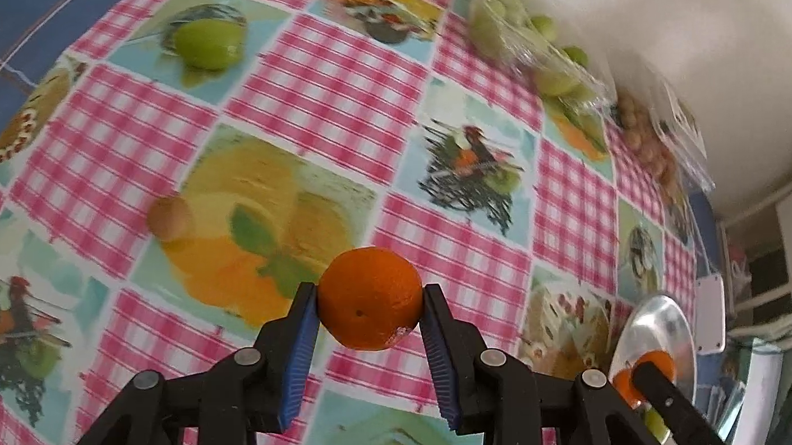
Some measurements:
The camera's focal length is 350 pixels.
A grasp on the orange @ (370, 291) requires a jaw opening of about 33mm.
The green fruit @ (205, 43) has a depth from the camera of 198mm.
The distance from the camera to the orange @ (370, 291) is 100mm.
